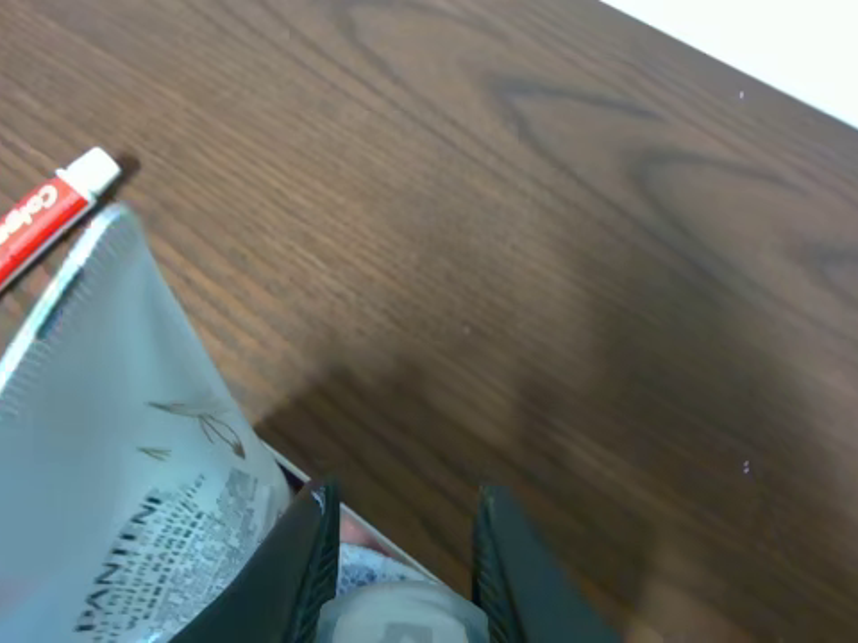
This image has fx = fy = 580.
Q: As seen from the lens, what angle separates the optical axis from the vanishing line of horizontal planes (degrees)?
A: approx. 69 deg
